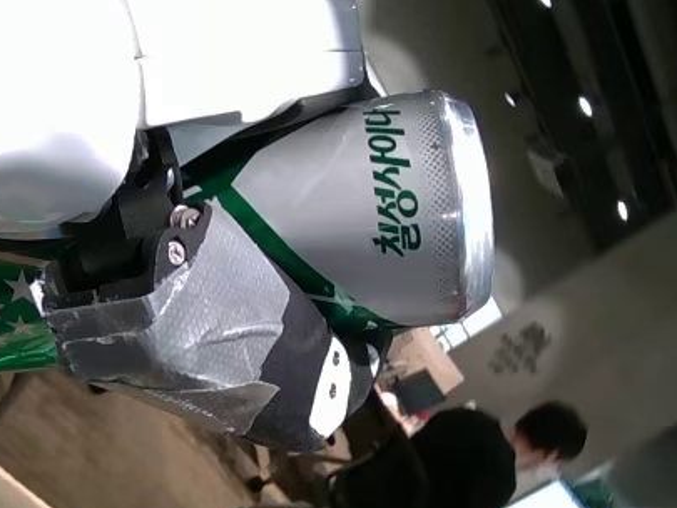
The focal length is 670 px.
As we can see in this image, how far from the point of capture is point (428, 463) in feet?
7.202

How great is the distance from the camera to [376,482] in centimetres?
227.3

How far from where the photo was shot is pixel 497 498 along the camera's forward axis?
6.886ft

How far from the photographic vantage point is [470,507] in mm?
2103

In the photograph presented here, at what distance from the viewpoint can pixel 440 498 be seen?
2134 millimetres

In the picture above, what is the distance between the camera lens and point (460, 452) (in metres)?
2.157

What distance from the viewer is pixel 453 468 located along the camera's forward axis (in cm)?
214.5

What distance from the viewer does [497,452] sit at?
6.915 feet
